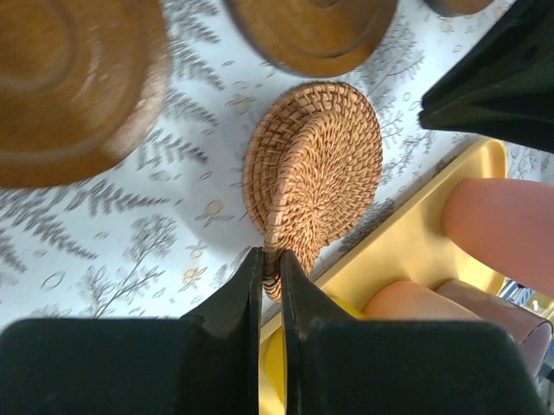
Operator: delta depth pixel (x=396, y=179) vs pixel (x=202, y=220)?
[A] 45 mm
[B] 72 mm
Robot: [B] 72 mm
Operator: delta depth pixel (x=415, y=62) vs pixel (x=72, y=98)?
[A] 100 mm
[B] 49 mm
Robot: [A] 100 mm
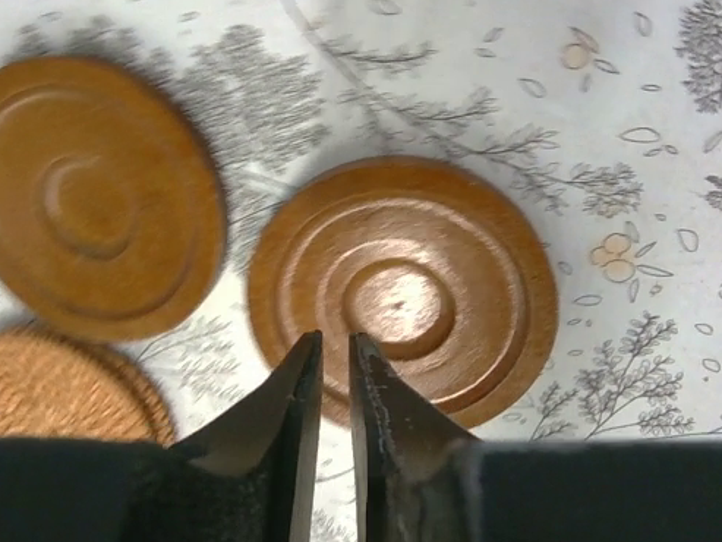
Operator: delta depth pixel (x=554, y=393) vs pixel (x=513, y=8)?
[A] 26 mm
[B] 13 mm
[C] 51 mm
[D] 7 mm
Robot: [C] 51 mm
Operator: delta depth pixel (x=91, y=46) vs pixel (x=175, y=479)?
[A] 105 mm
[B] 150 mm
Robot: [B] 150 mm
